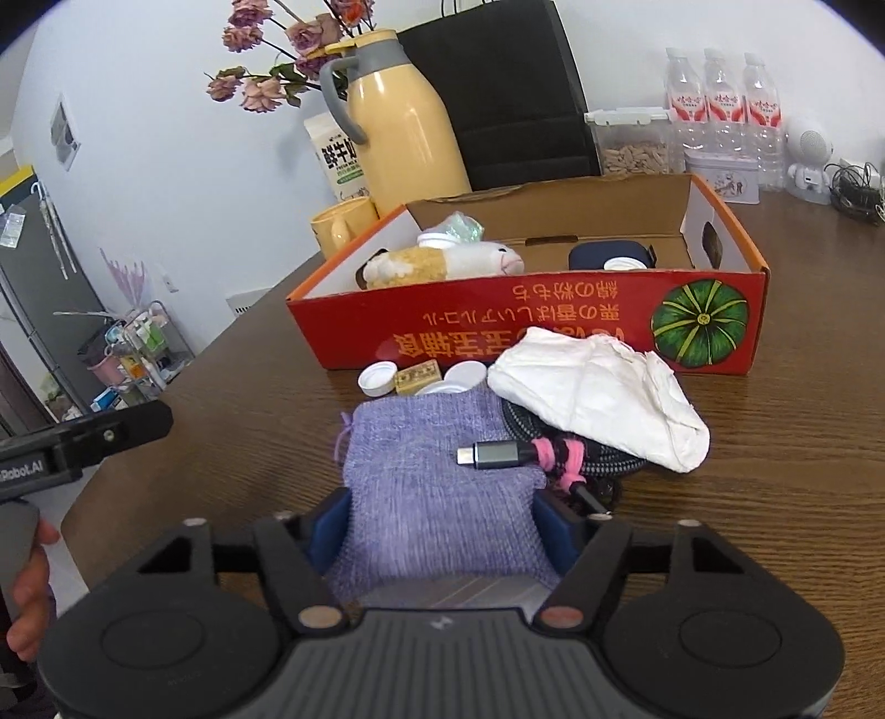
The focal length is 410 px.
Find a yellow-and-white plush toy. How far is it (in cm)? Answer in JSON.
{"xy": [413, 265], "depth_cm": 28.6}
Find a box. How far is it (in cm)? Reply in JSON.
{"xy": [696, 308], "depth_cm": 18.7}
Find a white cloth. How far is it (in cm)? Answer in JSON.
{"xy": [600, 390], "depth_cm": 18.6}
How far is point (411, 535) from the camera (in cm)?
13.1
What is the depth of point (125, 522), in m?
0.273
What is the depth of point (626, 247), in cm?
29.6
